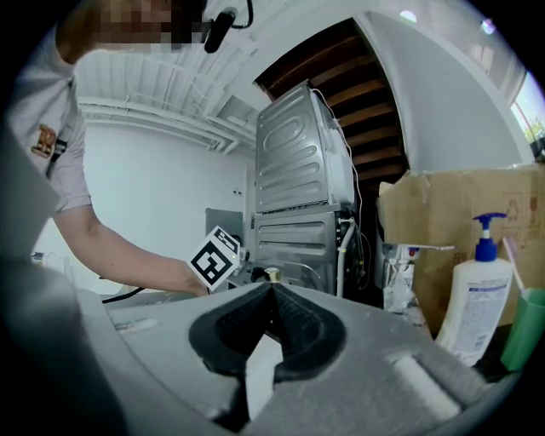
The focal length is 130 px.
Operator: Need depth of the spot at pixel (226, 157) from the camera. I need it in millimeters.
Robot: 2331 mm.
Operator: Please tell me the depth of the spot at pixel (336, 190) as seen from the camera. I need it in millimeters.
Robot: 541 mm.
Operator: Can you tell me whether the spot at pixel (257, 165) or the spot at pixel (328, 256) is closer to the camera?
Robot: The spot at pixel (328, 256).
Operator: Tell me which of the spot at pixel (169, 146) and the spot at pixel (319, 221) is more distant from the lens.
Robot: The spot at pixel (169, 146).
